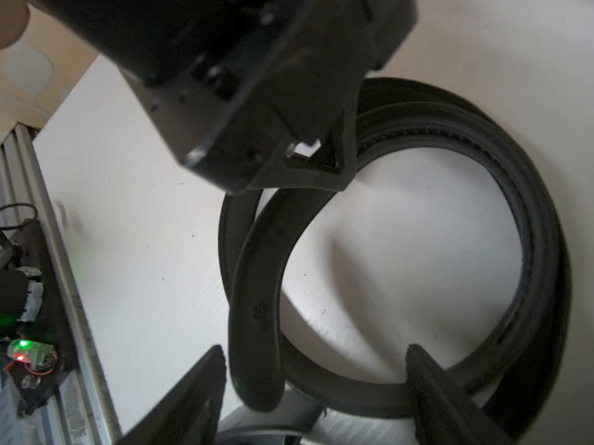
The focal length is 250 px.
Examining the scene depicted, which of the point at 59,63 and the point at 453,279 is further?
the point at 59,63

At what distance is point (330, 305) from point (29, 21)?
1.833 feet

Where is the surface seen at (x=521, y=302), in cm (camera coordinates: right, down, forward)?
(10.5, 3.5, 11.2)

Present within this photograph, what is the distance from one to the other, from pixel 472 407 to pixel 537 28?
0.213m

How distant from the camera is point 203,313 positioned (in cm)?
20.0

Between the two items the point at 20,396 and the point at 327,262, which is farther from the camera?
the point at 20,396

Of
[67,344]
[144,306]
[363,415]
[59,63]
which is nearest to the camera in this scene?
[363,415]

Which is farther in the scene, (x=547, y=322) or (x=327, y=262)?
(x=327, y=262)

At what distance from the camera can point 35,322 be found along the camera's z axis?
10.69 inches

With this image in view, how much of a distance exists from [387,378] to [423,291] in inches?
2.01

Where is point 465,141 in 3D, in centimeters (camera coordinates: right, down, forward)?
(9.3, -4.2, 13.3)

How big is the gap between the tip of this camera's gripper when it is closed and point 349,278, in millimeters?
74

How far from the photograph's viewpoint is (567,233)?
123 mm

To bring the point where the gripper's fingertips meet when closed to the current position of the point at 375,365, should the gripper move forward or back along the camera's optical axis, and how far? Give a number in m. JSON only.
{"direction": "forward", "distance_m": 0.050}

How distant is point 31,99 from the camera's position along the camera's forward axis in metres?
0.429

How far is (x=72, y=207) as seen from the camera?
311 millimetres

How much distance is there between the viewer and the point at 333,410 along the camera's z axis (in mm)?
143

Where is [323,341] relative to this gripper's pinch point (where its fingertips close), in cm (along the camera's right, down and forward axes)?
(1.2, 2.1, 6.5)

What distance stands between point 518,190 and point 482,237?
1.19 inches

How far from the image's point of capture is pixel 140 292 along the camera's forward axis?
0.232 metres

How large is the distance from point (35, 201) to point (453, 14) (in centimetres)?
52.1

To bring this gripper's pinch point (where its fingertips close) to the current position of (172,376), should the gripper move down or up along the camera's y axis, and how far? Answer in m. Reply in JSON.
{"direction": "down", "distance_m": 0.060}

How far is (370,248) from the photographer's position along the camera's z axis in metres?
0.161

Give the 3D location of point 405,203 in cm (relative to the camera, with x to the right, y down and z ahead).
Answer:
(7.1, -1.1, 15.8)

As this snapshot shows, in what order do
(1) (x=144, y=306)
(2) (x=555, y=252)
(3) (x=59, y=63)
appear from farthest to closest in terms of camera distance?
(3) (x=59, y=63), (1) (x=144, y=306), (2) (x=555, y=252)

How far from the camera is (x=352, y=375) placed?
5.88 inches

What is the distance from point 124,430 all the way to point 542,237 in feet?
1.006
